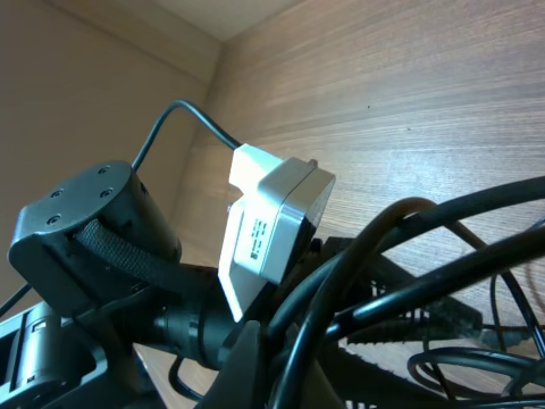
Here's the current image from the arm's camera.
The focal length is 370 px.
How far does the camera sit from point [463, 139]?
35.1 cm
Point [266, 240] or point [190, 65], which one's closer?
point [266, 240]
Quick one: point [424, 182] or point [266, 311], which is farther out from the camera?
point [424, 182]
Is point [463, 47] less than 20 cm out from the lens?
no
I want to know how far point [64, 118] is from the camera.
77.6 cm
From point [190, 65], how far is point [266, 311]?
84.3 cm
